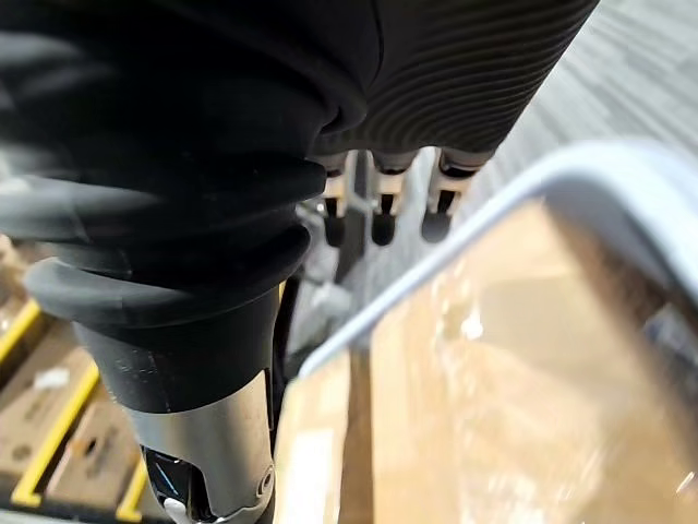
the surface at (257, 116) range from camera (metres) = 0.053
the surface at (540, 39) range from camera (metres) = 0.063
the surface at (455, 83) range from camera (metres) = 0.073
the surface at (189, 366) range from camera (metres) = 0.072
